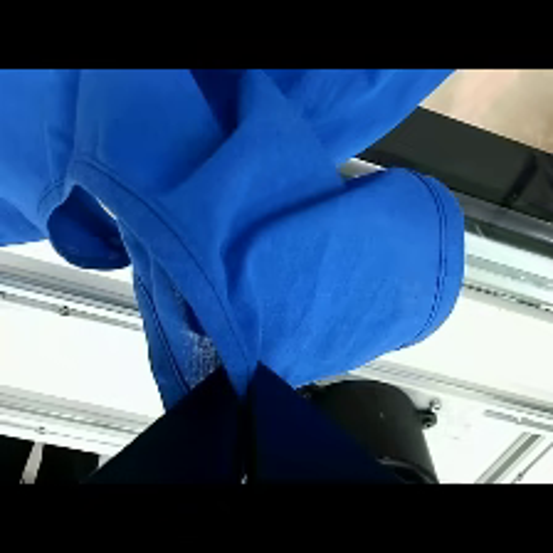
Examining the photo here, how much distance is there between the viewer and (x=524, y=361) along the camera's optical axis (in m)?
0.440

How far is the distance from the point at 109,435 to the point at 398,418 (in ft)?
0.817

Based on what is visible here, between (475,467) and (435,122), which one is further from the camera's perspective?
(475,467)

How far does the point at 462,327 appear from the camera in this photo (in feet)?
1.370

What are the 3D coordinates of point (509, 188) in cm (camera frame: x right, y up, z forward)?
(16.7, 7.3, 35.3)

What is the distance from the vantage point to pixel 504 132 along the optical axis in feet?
1.075

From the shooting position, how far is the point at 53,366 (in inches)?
17.83

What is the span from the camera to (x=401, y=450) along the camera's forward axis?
392 mm

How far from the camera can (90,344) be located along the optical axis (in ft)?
1.429

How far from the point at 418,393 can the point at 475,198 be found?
0.552 ft

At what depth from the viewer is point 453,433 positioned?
0.486m

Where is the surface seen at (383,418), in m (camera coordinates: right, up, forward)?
(0.106, -0.082, 0.417)

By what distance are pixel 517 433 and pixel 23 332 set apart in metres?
0.420

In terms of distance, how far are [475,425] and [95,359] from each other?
0.322 metres

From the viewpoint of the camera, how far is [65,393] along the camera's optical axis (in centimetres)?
47.5

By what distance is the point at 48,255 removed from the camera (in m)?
0.387

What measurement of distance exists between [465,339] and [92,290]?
27.7cm

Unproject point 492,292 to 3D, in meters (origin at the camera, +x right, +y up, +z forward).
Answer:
(0.177, 0.010, 0.399)

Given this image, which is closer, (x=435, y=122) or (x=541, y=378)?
(x=435, y=122)

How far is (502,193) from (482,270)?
0.184ft
